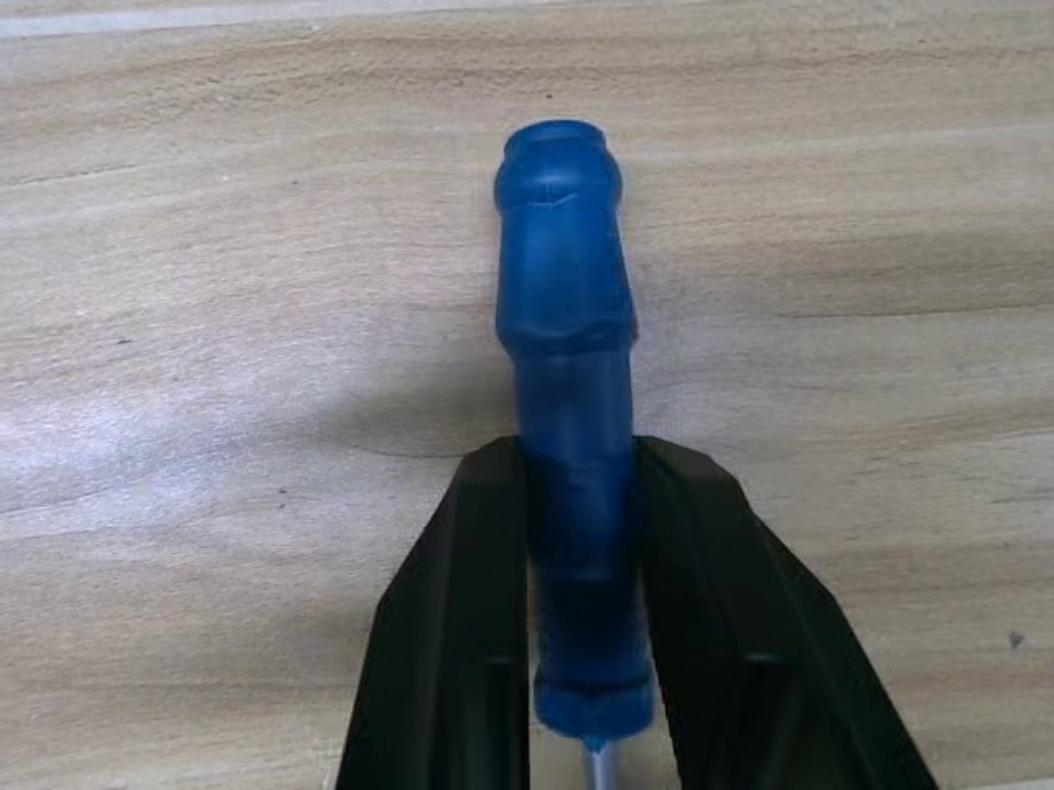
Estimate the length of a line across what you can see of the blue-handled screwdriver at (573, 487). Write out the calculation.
Real span ≈ 9.2 cm
Endpoints: (555, 120), (586, 748)
Span in the image = √((586 - 555)² + (748 - 120)²) = 629 px
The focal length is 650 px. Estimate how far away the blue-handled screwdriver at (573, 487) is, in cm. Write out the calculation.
Depth = focal length · real span / span in the image = 650 · 9.2 / 629 = 9.5 cm
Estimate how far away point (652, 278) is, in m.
0.113
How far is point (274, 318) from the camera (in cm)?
11.0
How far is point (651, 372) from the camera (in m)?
0.113
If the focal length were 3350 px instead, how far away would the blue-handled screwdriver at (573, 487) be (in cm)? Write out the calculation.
Depth = focal length · real span / span in the image = 3350 · 9.2 / 629 = 49.0 cm
